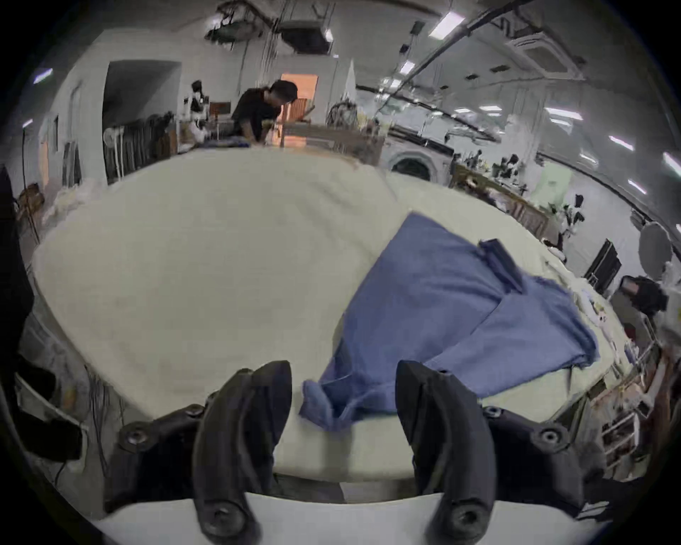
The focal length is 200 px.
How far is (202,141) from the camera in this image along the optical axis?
8.051ft

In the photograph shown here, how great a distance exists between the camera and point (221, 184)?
397 millimetres

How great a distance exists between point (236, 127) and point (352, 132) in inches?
39.38

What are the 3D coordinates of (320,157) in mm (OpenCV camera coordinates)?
(-95, -540, 841)

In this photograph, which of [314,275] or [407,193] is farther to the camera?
[407,193]

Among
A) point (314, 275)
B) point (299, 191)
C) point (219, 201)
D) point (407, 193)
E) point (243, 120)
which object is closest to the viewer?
point (314, 275)

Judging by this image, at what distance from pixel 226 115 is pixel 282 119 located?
4506mm

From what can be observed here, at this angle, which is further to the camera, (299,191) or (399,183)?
(399,183)

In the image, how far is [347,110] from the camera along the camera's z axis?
135.6 centimetres

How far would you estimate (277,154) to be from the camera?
759 mm

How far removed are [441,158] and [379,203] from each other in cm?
134.8

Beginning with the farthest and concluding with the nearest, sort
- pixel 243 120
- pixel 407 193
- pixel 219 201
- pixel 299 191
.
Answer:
1. pixel 243 120
2. pixel 407 193
3. pixel 299 191
4. pixel 219 201

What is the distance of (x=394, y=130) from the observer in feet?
4.121

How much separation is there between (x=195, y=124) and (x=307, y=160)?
3448 millimetres

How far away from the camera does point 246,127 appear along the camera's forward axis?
1.283m

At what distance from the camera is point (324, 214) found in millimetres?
361

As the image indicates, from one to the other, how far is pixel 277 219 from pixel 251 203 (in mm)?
80

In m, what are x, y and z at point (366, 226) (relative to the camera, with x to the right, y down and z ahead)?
(0.047, -0.086, 0.363)

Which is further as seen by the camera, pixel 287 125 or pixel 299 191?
pixel 287 125

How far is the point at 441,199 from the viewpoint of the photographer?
2.309 ft

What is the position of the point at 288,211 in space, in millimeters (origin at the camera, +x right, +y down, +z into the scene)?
(-94, -112, 346)

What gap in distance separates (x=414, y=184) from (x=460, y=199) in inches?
10.43

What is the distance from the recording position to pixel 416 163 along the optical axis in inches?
55.66
